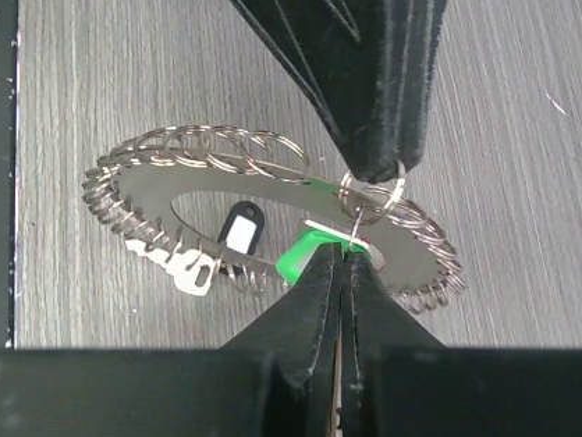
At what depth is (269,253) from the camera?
1.074 ft

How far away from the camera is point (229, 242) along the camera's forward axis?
31.2 cm

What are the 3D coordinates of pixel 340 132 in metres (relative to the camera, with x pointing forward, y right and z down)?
(0.149, 0.014, -0.024)

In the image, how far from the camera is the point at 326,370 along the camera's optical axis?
0.236 ft

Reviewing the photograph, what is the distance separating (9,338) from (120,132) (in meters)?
0.122

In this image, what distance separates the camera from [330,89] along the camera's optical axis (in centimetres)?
14.7

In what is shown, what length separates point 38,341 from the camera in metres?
0.293

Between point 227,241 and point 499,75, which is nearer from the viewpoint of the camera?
point 227,241

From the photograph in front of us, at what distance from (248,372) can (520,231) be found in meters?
0.374

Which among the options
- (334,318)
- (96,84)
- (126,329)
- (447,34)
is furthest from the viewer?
(447,34)

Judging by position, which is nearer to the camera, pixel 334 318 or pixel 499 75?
pixel 334 318

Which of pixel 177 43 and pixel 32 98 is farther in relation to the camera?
pixel 177 43

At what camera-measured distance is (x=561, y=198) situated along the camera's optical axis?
0.387 m

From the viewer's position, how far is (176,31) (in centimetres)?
34.3

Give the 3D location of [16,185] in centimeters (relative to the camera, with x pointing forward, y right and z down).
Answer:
(30.5, -14.5, -1.8)

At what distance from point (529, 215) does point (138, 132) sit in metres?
0.269

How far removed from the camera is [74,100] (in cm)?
32.1

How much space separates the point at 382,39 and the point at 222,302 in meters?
0.218

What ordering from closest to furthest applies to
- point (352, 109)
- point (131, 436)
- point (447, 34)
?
point (131, 436) < point (352, 109) < point (447, 34)

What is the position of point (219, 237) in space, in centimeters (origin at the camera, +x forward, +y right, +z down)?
(30.9, -3.9, 1.0)

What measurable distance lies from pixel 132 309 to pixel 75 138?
0.331 feet

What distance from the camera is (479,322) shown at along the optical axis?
1.155 feet

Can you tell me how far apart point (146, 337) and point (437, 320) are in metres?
0.176
